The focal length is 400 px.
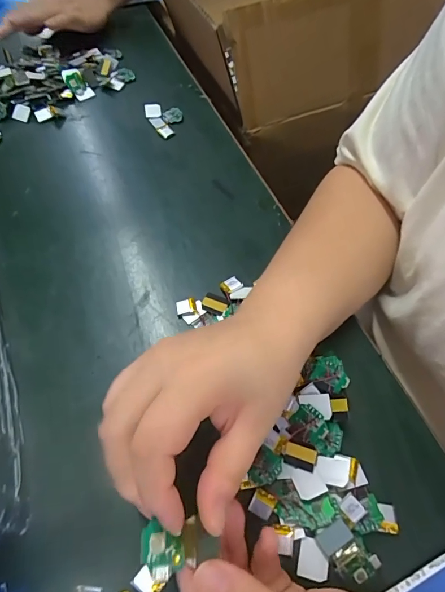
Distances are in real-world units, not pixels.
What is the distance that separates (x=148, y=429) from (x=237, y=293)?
0.187m

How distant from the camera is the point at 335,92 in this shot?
537mm

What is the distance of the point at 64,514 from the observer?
0.266 meters

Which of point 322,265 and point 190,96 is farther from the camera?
point 190,96

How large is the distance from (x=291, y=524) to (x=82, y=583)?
134 mm

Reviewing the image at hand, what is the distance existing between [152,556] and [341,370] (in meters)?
0.172

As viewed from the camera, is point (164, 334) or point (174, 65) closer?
point (164, 334)

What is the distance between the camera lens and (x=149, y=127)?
18.60 inches

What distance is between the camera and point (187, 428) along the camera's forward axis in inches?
7.10

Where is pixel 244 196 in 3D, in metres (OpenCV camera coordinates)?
(0.023, -0.102, 0.411)

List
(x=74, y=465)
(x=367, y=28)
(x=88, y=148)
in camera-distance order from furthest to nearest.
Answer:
(x=367, y=28) > (x=88, y=148) > (x=74, y=465)

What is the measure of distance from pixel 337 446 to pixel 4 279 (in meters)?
0.313

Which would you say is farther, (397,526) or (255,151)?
(255,151)

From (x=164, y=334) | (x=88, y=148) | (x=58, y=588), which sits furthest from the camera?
(x=88, y=148)

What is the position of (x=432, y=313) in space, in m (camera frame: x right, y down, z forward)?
(0.130, 0.011, 0.248)

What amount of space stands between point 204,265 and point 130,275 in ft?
0.222

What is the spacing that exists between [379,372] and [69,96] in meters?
0.483

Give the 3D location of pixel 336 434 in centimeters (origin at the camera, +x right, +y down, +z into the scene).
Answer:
(7.9, 9.7, 28.0)

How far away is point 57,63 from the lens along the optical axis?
52.8cm

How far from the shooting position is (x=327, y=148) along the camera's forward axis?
1.862ft

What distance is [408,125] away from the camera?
272mm

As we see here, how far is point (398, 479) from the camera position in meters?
0.274

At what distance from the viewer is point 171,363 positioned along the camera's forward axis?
0.643 feet
